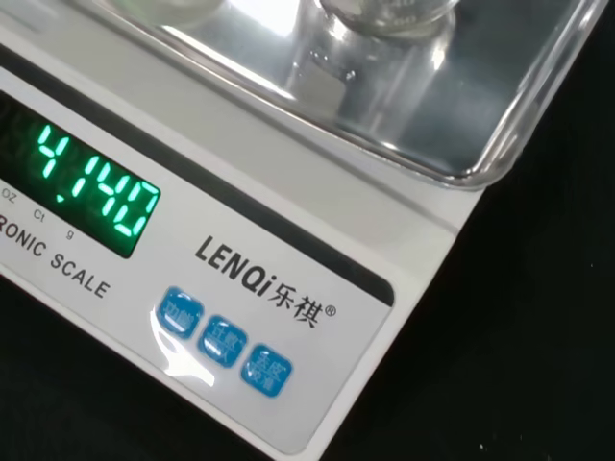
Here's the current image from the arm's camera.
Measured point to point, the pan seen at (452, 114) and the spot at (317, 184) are 4 cm apart.
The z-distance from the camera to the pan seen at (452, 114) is 16 cm.
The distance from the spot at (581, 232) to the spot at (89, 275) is 18 cm.
